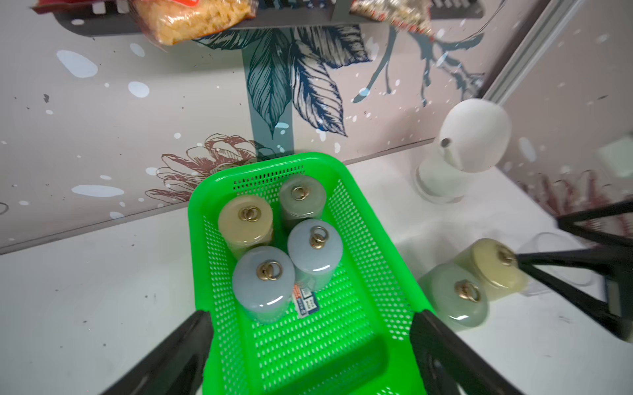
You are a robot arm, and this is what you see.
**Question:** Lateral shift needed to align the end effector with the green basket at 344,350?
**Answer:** right: 4.6 cm

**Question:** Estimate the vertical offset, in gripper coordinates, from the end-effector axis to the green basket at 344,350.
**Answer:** down: 24.8 cm

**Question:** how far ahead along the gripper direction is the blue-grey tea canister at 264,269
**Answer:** 14.8 cm

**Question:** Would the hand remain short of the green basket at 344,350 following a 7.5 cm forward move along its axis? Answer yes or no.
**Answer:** yes

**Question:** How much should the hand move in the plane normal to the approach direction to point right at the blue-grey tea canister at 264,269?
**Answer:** left: 6.0 cm, then down: 11.9 cm

